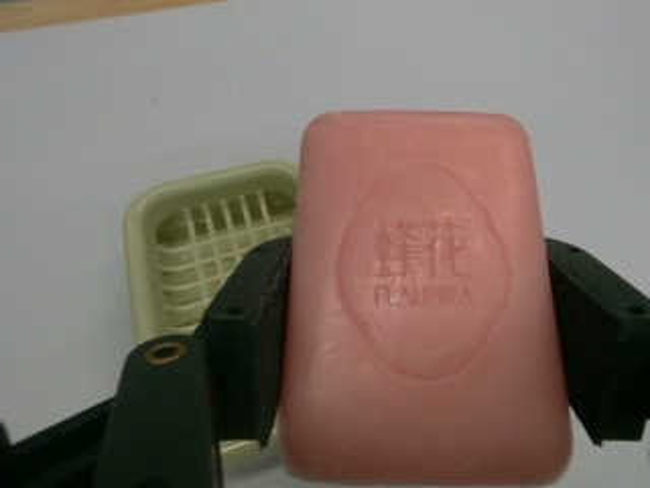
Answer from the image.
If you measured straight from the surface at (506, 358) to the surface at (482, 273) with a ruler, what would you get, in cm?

approx 1.5 cm

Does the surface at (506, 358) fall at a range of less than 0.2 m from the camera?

Yes

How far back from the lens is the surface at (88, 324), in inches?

The camera is 8.1 in from the surface at (88, 324).

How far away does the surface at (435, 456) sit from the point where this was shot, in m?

Roughly 0.070 m from the viewpoint.

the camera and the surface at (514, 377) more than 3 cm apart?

Yes

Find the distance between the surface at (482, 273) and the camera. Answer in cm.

The surface at (482, 273) sits about 7.6 cm away.

